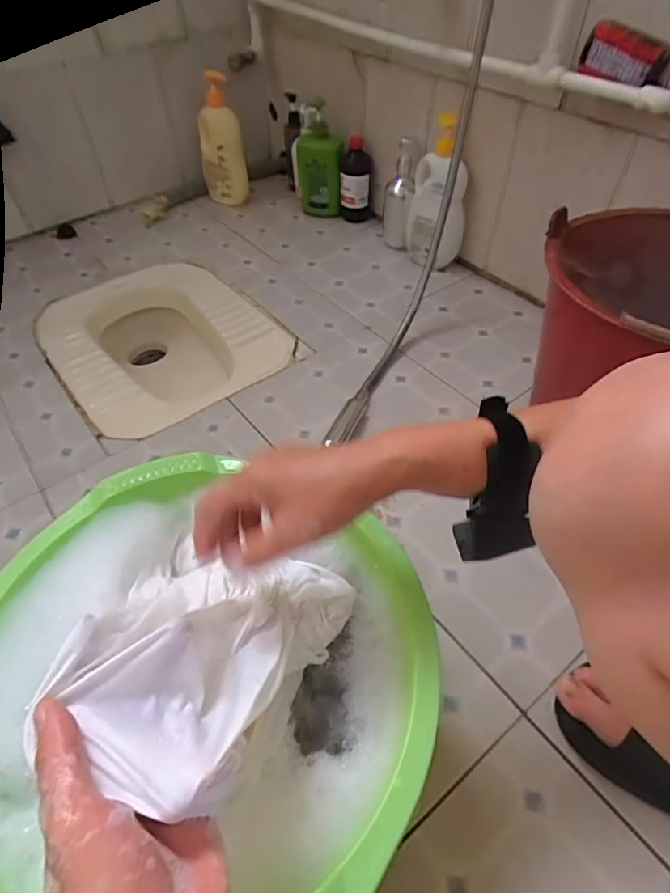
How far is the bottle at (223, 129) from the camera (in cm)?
117.5
